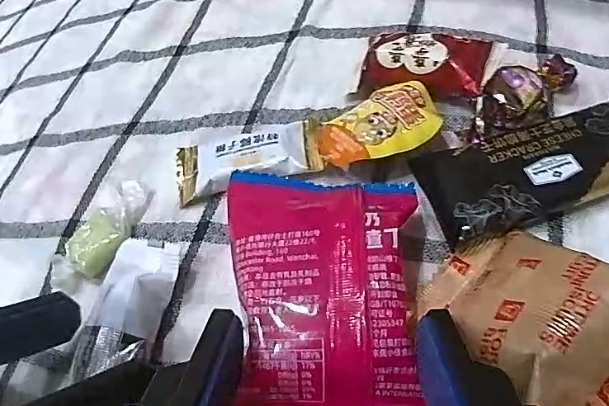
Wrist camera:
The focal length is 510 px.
deeper of the yellow packet at (393, 122) and the red packet at (319, 271): The yellow packet
the yellow packet at (393, 122) long side: 0.04 m
